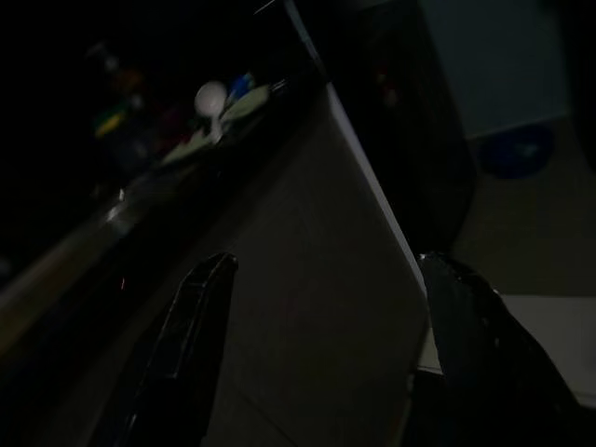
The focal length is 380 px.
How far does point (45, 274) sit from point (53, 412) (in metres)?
0.505

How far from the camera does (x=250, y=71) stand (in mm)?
838

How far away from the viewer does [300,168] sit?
754 mm

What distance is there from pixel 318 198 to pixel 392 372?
448mm

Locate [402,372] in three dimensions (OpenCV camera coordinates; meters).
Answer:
(0.251, 0.363, 0.917)

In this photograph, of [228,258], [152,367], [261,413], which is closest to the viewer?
[152,367]

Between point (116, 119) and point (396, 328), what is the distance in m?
0.869

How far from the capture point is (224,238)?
1.922ft

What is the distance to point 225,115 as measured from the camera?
2.554 ft

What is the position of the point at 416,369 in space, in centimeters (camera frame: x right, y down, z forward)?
(31.4, 39.3, 101.1)

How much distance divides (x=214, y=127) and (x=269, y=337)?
441 millimetres

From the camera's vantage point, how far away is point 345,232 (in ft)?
2.728

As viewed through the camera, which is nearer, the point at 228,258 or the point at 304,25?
the point at 228,258

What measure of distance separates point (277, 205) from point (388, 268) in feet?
1.237

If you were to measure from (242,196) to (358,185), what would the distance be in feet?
1.149

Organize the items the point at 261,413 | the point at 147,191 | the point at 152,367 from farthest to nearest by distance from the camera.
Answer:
the point at 147,191 → the point at 261,413 → the point at 152,367

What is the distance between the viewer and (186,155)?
76.7 cm

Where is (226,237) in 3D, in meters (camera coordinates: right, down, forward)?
(-0.112, 0.023, 0.589)

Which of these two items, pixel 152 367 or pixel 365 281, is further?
pixel 365 281

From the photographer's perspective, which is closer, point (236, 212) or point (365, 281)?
point (236, 212)

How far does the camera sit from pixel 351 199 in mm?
860

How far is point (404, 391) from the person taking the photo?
3.058 ft

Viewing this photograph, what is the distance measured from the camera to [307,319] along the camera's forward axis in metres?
0.710
